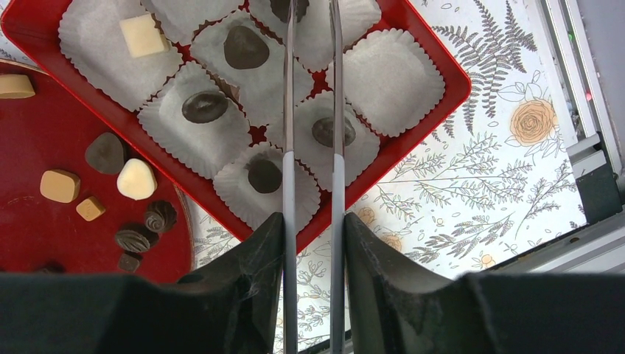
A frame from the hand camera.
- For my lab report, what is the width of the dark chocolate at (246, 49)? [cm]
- about 3.3 centimeters
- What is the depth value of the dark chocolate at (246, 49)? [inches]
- about 9.7 inches
